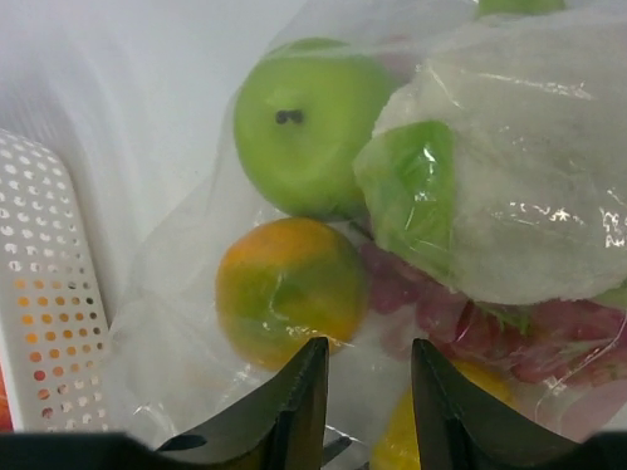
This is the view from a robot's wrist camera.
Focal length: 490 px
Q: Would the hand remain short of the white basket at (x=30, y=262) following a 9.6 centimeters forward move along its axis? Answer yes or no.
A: yes
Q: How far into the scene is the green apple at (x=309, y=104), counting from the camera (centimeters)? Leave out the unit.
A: 19.2
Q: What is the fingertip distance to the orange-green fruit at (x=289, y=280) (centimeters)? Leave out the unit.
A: 5.3
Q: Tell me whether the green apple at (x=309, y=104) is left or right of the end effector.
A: left
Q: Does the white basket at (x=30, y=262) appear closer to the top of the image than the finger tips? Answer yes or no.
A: yes
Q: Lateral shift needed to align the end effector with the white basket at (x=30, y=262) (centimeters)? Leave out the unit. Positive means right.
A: -21.5
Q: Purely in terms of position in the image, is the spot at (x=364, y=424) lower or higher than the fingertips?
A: lower
